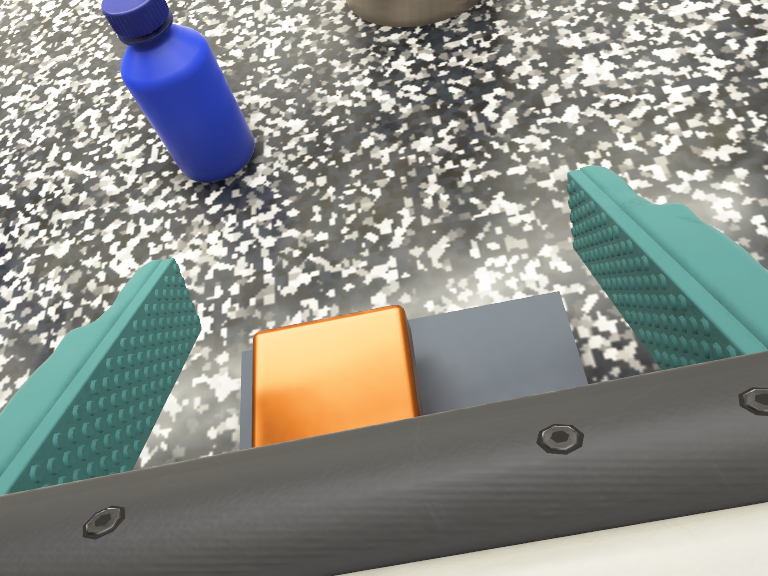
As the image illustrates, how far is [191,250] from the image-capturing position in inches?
11.77

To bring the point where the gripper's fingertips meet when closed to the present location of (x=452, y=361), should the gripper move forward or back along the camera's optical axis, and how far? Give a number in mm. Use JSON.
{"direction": "forward", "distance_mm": 42}

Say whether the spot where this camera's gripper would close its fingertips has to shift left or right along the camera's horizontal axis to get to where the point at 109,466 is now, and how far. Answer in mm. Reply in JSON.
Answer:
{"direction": "left", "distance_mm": 52}

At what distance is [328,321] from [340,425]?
0.04 m

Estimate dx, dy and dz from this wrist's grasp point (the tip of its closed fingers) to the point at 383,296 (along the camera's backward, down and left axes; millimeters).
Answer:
(-79, 13, -2)

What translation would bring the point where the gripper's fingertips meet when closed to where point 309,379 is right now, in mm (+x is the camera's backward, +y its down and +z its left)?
(-17, 38, 21)

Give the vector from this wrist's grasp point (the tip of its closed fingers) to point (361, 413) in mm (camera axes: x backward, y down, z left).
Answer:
(-8, 47, 4)

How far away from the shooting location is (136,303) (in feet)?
0.52

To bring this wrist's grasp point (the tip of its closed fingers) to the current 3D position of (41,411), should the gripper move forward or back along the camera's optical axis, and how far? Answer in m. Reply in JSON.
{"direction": "back", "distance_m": 0.066}

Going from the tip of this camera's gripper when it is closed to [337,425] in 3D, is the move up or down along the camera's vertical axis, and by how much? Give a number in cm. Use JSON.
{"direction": "down", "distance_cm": 5.0}

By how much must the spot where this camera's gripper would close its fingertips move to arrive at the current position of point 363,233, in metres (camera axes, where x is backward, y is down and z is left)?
(-0.099, -0.014, 0.006)

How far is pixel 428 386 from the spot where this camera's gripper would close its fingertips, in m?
0.06

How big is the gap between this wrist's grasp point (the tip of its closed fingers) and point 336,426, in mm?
52

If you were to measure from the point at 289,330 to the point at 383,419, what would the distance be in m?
0.05

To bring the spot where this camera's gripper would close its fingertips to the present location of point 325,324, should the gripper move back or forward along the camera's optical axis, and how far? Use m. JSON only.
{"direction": "forward", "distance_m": 0.027}

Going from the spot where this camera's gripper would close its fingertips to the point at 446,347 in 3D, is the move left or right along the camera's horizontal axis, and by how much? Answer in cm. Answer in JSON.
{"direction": "right", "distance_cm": 2.5}

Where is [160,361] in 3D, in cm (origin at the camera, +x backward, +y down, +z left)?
(-16.2, 1.8, 5.6)

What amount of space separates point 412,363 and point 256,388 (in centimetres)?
5.0

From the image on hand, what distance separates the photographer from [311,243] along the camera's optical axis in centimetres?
28.7

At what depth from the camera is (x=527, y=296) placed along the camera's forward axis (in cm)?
25.2
